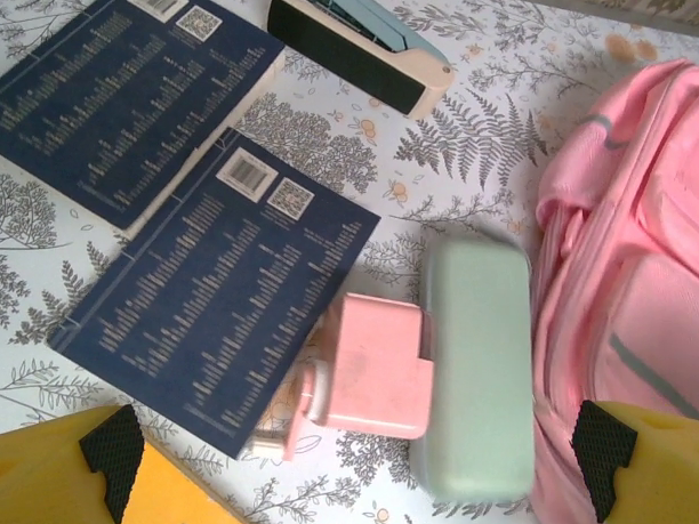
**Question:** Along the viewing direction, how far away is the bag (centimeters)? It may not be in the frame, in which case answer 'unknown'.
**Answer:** 33.6

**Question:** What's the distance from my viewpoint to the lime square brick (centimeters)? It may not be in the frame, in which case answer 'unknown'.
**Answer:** unknown

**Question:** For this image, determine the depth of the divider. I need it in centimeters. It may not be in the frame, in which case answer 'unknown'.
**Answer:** unknown

